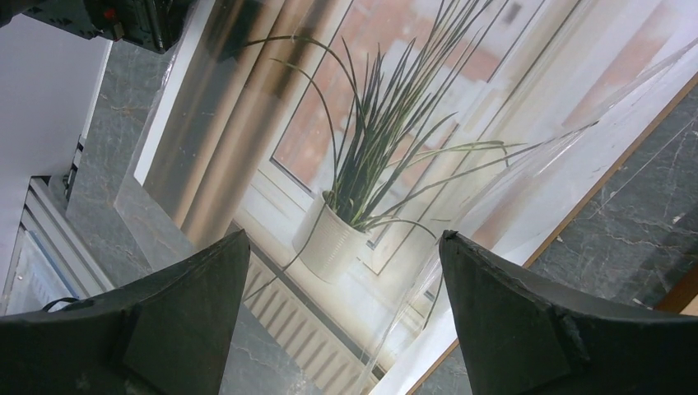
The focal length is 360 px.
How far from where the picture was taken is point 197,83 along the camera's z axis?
287 millimetres

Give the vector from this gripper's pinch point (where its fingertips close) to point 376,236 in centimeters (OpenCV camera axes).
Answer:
(2.0, 0.7, 7.0)

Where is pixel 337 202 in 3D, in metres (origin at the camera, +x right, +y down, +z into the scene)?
(-0.006, 0.002, 0.231)

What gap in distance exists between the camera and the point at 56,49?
1.264 feet

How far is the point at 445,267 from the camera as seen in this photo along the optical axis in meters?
0.141

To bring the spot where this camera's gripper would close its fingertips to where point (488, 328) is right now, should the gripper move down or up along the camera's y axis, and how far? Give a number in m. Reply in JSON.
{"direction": "down", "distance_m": 0.020}

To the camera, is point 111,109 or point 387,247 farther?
point 111,109

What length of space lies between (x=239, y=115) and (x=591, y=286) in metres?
0.246

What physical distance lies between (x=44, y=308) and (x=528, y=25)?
58.6 cm

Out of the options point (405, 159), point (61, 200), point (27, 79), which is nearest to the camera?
point (405, 159)

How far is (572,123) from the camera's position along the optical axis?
0.551 feet

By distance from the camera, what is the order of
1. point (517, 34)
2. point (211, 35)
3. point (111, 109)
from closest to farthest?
point (517, 34)
point (211, 35)
point (111, 109)

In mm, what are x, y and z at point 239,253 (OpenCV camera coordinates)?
(-41, 21, 135)

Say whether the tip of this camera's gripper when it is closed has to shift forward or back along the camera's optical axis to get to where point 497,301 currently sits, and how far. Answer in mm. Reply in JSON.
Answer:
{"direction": "back", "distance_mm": 56}

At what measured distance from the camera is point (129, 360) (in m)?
0.068

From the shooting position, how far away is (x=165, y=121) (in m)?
0.311

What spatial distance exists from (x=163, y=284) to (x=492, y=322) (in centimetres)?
8.6

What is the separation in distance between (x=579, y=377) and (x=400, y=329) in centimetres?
16.3

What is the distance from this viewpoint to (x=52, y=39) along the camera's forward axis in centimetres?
37.8

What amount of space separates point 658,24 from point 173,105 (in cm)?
32.1

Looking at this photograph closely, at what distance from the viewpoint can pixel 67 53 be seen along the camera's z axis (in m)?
0.393

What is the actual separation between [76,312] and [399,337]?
183 millimetres

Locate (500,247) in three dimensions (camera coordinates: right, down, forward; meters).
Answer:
(0.081, 0.026, 0.188)

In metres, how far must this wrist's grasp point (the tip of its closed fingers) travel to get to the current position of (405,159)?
0.079

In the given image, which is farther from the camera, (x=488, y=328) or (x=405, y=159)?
(x=405, y=159)

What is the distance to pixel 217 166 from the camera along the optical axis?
0.282m

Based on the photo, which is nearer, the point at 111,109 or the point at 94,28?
the point at 94,28
